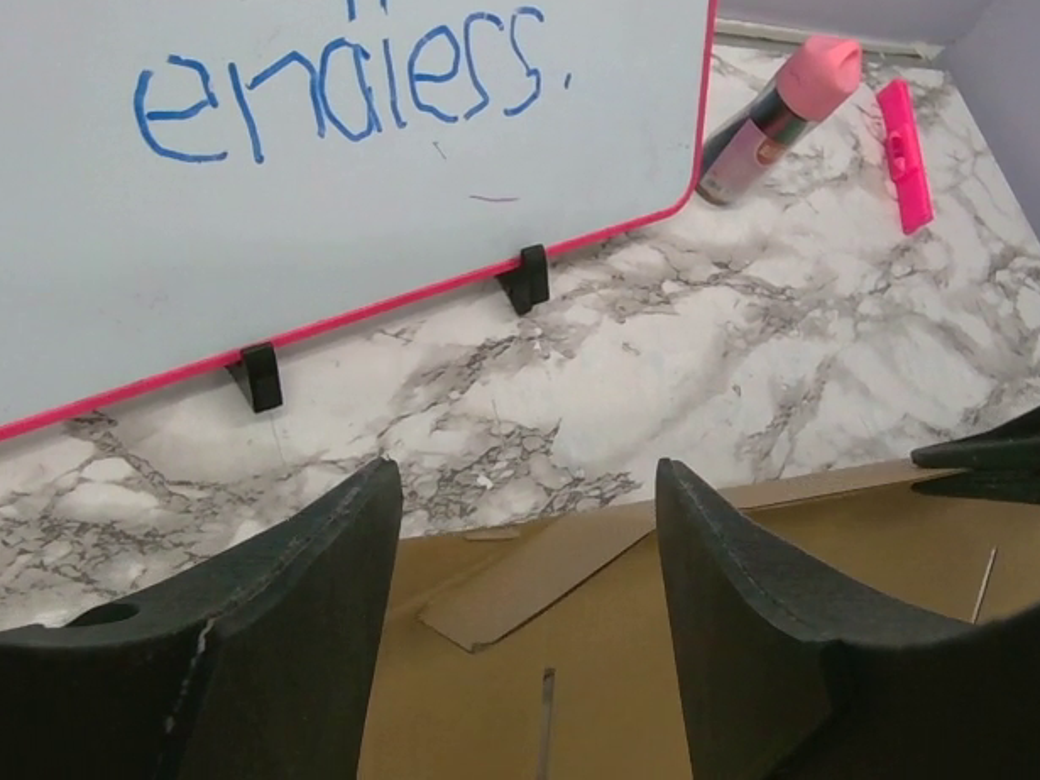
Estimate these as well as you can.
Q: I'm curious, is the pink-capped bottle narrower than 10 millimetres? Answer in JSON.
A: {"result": false}
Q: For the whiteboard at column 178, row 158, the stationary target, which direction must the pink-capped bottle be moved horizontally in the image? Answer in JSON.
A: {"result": "left"}
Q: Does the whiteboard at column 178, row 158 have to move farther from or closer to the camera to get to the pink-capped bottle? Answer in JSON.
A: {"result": "farther"}
